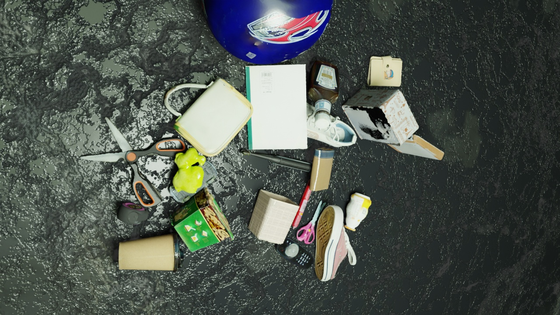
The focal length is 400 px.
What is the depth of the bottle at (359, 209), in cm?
117.9
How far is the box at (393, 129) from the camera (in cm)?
111.5
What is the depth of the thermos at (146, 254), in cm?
91.9
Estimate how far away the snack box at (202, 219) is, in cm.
95.1
